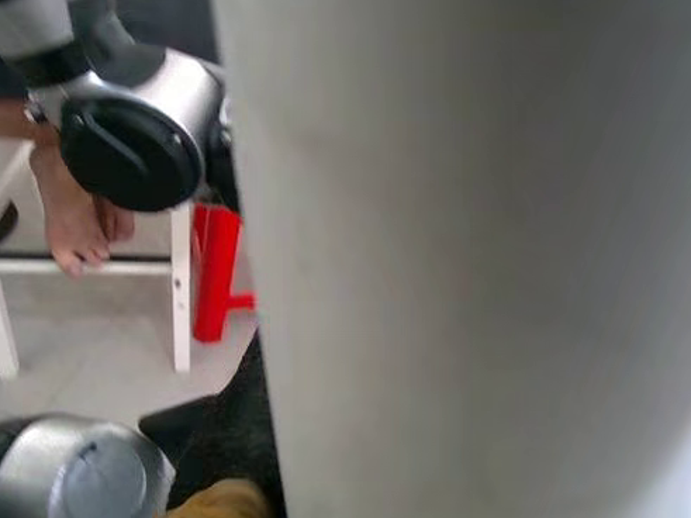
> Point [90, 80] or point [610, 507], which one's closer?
point [610, 507]
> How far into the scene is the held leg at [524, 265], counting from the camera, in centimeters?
approx. 4.9 centimetres
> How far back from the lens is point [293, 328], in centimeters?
approx. 6.1 centimetres
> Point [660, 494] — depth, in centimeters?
approx. 5.9 centimetres
